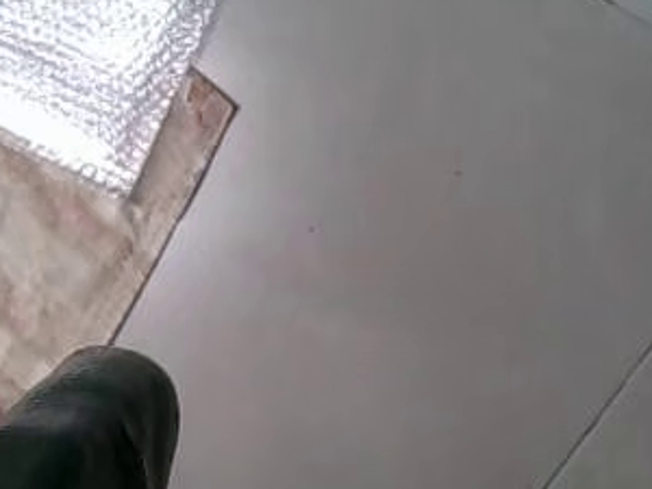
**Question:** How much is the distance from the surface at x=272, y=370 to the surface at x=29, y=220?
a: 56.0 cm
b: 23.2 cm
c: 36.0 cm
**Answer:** b

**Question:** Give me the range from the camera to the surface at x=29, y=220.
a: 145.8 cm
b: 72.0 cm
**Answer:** b

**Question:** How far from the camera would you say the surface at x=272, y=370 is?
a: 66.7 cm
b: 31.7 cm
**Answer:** a

